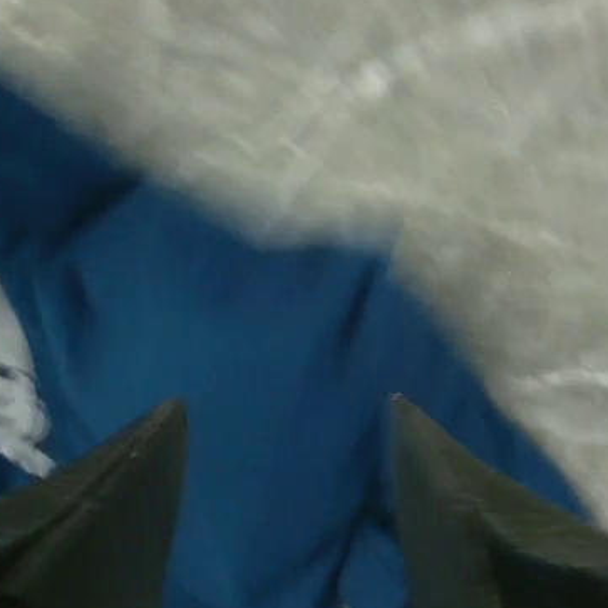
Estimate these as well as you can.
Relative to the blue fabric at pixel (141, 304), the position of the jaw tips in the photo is lower.
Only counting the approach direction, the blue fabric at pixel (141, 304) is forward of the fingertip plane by 0.144 m.
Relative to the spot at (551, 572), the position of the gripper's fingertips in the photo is higher.
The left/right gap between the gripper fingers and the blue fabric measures 0.081 m to the left.
